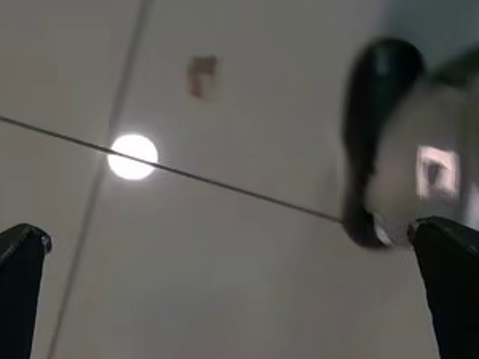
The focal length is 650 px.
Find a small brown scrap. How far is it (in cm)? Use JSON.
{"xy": [203, 75], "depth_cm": 61.3}
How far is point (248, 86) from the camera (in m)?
0.61
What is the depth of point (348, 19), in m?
0.59
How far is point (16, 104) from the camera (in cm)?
63.3
